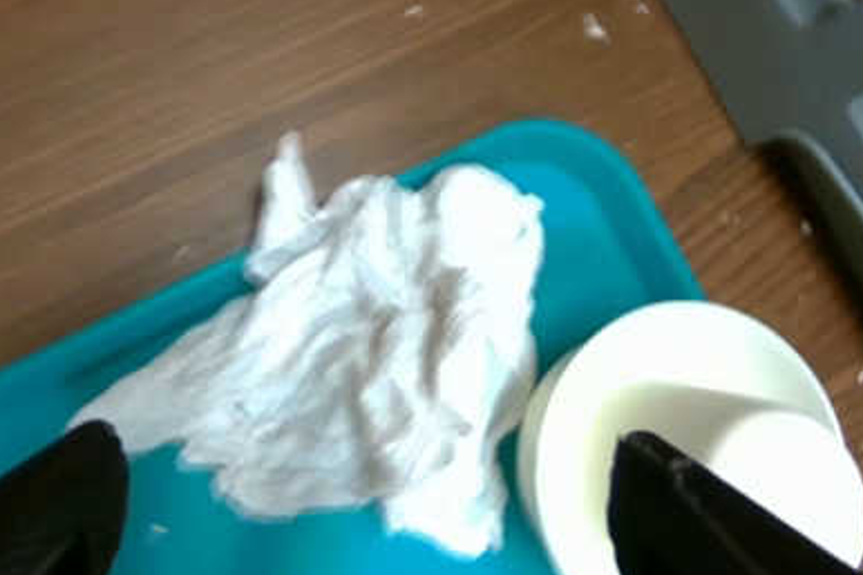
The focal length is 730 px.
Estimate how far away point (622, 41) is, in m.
0.341
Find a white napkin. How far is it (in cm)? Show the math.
Location: (340, 392)
Edge pixels: (281, 515), (343, 187)
Size in pixels = sqrt((343 - 281)^2 + (515 - 187)^2) = 334 px
Real size: about 11.7 cm
Distance = focal length * real size / size in pixels = 730 * 11.7 / 334 = 25.6 cm
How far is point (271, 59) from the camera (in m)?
0.304
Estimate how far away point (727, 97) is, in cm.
33.8
